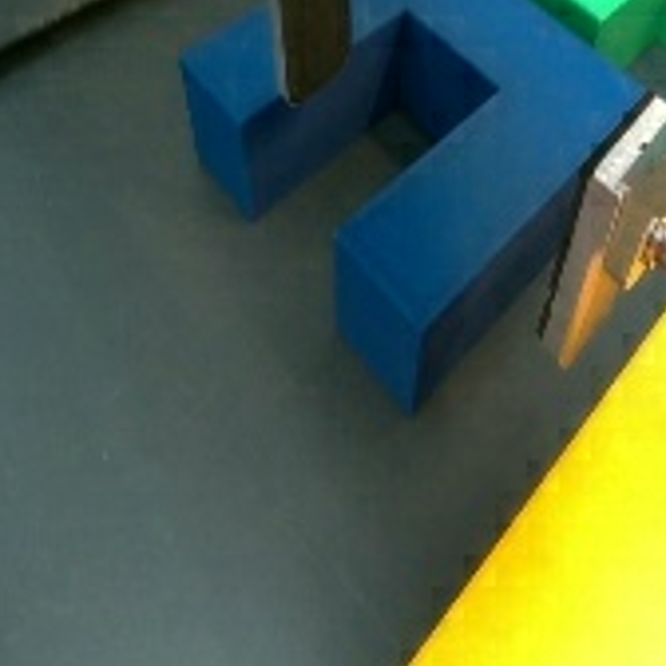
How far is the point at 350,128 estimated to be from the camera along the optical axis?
206 mm

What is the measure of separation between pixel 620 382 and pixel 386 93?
117mm

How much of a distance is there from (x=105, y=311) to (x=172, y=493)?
0.161 feet

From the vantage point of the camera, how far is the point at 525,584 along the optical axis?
10.8 centimetres

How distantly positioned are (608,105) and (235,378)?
12.3 centimetres

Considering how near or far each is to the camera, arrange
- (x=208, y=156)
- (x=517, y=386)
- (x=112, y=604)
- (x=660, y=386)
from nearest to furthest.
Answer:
(x=660, y=386)
(x=112, y=604)
(x=517, y=386)
(x=208, y=156)

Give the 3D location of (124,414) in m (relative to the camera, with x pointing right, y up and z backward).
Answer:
(-0.054, -0.016, -0.167)

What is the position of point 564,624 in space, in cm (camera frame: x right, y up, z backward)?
(4.0, -3.8, -10.5)

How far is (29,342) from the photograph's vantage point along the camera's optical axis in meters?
0.177

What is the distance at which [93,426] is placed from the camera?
0.166m

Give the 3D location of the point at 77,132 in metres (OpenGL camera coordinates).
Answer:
(-0.086, 0.051, -0.215)

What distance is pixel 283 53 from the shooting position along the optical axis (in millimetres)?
162

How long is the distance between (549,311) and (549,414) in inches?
1.66

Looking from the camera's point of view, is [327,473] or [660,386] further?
[327,473]

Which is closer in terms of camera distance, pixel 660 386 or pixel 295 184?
pixel 660 386

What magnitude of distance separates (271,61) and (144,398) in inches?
3.18

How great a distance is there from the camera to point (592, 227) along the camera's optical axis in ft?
0.362

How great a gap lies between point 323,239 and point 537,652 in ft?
0.378

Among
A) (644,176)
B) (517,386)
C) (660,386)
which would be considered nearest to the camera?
(644,176)

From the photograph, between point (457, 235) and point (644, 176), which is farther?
point (457, 235)

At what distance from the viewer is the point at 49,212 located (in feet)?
0.652

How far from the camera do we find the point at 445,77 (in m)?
0.194

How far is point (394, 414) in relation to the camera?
0.166 metres
